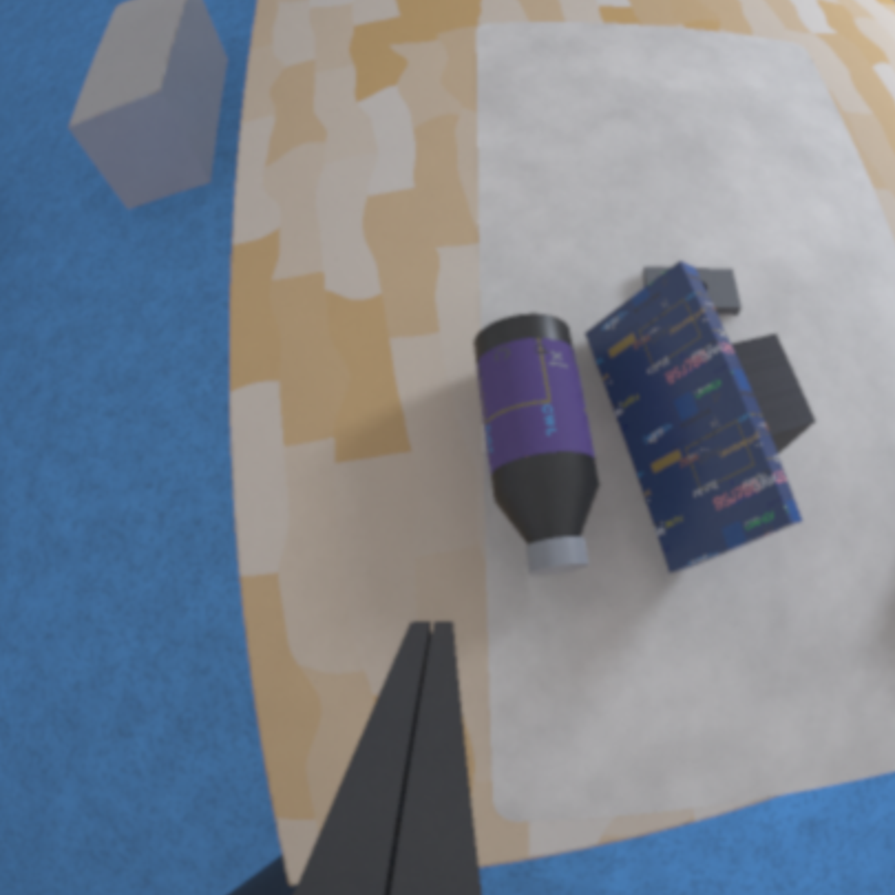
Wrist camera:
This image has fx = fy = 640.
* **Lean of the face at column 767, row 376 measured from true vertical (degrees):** 90 degrees
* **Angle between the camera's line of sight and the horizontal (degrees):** 70 degrees
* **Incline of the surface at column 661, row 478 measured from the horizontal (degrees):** 50 degrees
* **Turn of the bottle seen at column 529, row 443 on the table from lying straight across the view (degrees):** 84 degrees
